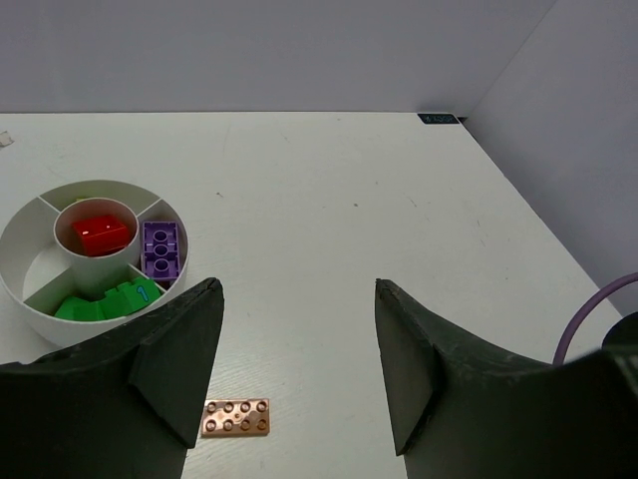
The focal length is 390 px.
measured depth of the dish @ (40, 317) - 29 cm
the spot at pixel (219, 384) z distance from camera - 39 cm
camera depth of the spot at pixel (478, 106) - 89 cm
camera distance the spot at pixel (574, 46) minus the spot at pixel (382, 433) - 29 cm
estimated depth of the spot at pixel (153, 355) - 9 cm
the spot at pixel (502, 157) vs the spot at pixel (161, 127) farther - the spot at pixel (502, 157)
